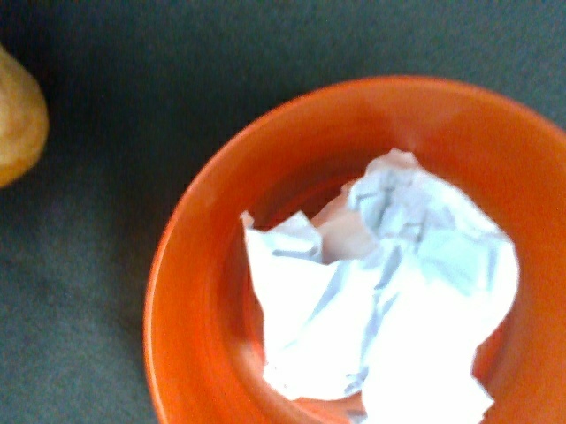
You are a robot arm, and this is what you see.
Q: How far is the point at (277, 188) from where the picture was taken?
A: From the viewpoint of this photo, the point at (277, 188) is 16.5 cm away.
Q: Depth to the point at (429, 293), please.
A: The distance from the camera to the point at (429, 293) comes out to 11.3 cm.
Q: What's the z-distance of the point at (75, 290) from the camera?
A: Relative to the camera, the point at (75, 290) sits at a depth of 17.4 cm.
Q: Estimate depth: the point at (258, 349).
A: The camera is separated from the point at (258, 349) by 17.0 cm.
